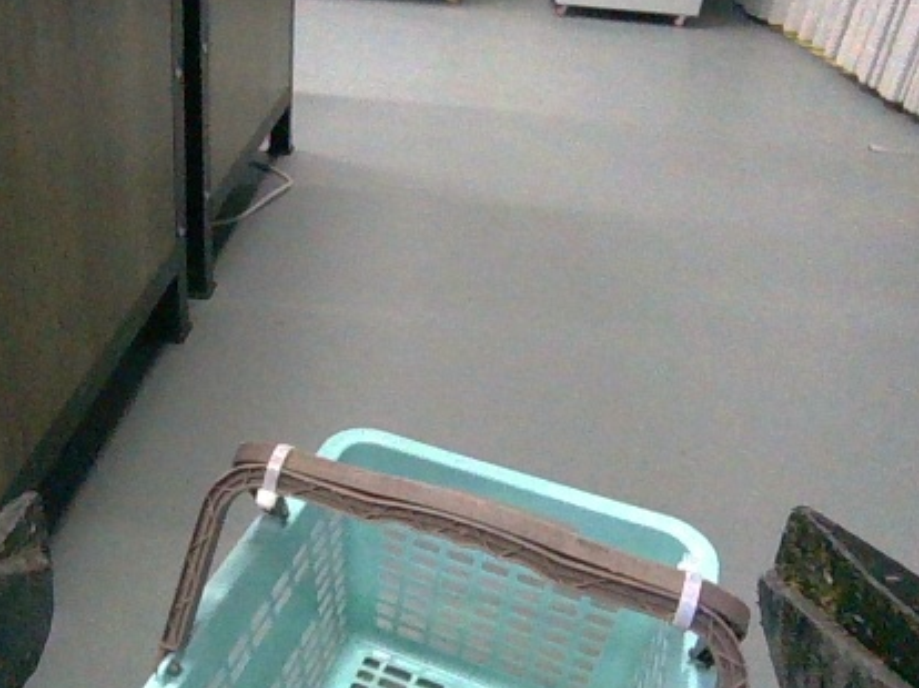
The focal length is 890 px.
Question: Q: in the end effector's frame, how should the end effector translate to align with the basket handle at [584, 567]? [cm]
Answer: right by 10.9 cm, down by 22.8 cm

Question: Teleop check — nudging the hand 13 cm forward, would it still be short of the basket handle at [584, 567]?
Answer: yes

